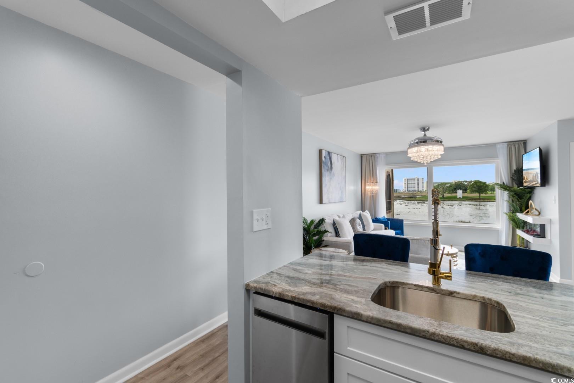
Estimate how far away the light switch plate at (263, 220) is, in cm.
143.5
